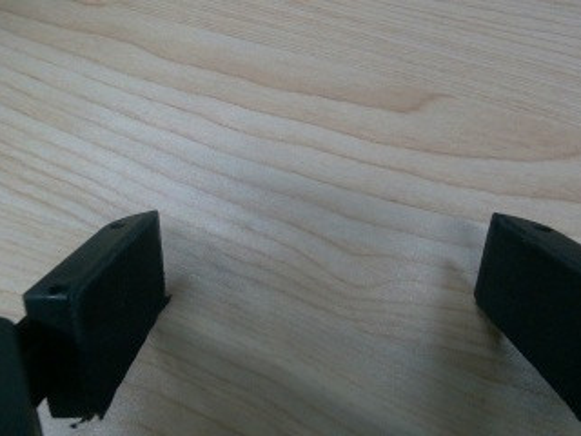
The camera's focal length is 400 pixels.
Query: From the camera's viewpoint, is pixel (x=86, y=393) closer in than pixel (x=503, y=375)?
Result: Yes
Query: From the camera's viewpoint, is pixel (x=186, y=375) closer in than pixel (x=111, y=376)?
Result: No
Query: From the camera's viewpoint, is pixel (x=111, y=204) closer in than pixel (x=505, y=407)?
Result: No
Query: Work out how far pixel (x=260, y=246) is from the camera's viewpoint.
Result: Looks like 10.6 centimetres.
